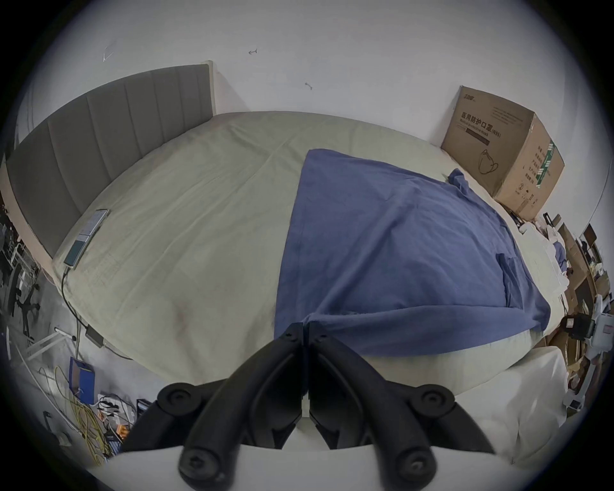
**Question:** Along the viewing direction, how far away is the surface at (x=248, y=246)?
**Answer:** 8.8 inches

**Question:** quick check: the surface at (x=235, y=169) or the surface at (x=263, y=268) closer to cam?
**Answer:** the surface at (x=263, y=268)

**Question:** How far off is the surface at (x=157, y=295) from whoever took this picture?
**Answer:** 6.4 inches

